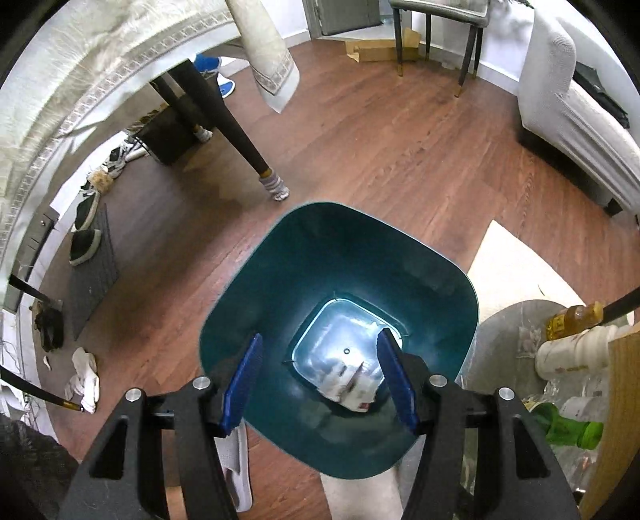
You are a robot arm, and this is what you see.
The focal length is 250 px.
Prompt: What's the z-distance of the surface at (x=357, y=261) from the camera? Answer in centimeters. No need to be exact. Tell me briefly.
Response: Roughly 34 centimetres.

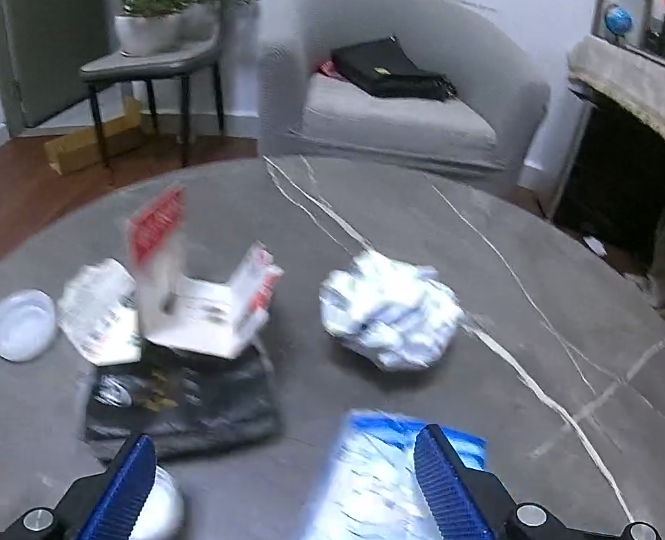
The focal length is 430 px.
Prompt: What's the z-distance of the surface at (x=179, y=344) from the camera? Answer in centimeters. No need to be exact. Tell me briefly.
Response: Roughly 14 centimetres.

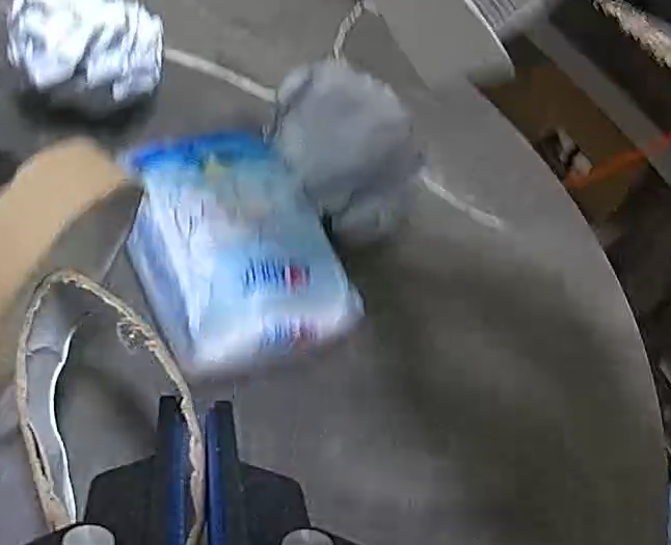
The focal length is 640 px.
Prompt: What's the z-distance of the surface at (x=298, y=172) from the camera? Answer in centimeters. No need to be exact. Tell me briefly.
Response: Roughly 20 centimetres.

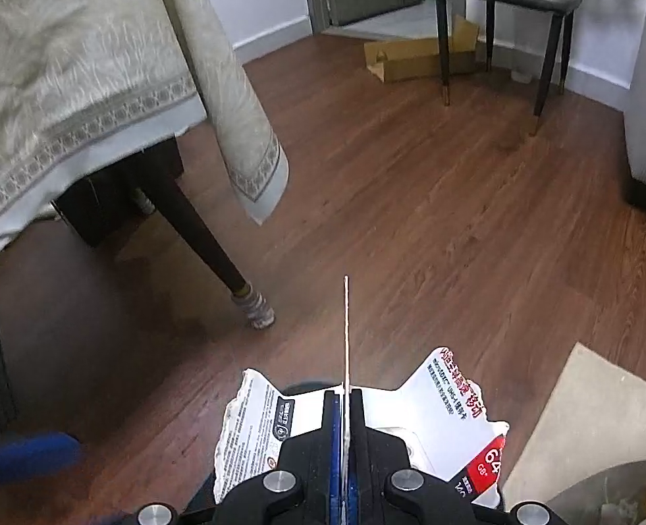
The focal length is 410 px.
Prompt: What's the z-distance of the surface at (x=606, y=475) from the camera? Answer in centimeters. No need to be exact. Tell me briefly.
Response: Roughly 34 centimetres.

